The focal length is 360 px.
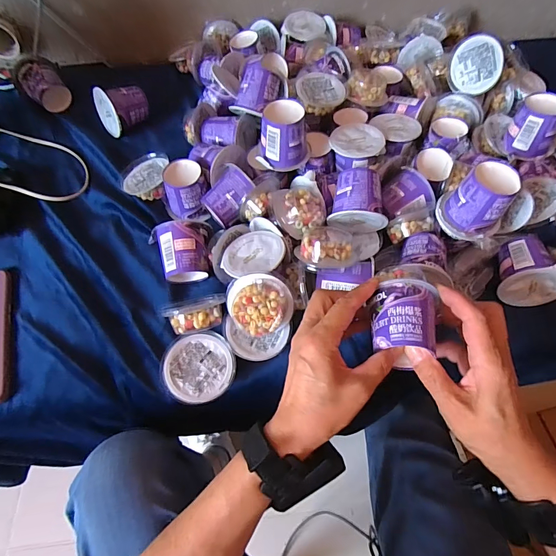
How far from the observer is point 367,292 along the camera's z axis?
0.32 metres

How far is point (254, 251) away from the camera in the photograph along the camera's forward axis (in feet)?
1.31

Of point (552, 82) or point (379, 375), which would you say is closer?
point (379, 375)

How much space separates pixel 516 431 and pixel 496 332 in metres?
0.08

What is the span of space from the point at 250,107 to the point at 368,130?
0.16 m

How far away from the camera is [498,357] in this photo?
0.918ft

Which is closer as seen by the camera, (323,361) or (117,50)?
(323,361)

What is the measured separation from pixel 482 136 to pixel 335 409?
449 millimetres

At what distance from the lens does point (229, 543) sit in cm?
26.8

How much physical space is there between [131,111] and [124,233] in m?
0.21

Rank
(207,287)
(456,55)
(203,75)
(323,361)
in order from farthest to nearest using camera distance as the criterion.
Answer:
(203,75) > (456,55) > (207,287) > (323,361)

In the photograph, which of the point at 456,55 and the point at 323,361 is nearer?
the point at 323,361

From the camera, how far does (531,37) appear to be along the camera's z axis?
2.282 ft

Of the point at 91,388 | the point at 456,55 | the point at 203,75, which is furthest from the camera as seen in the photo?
the point at 203,75

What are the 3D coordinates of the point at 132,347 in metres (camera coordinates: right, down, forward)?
(-0.159, 0.076, 0.395)

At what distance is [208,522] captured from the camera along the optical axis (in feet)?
0.88

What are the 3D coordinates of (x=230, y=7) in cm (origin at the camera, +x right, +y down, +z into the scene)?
(-7.9, -45.4, 60.9)

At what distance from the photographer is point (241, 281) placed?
37.1 centimetres

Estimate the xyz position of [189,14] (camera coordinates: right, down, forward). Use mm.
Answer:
(-151, -449, 618)

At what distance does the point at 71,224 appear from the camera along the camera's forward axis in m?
0.47

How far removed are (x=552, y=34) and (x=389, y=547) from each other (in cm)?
94.7

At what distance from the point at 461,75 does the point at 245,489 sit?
0.58 metres

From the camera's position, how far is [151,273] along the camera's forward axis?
0.44 metres
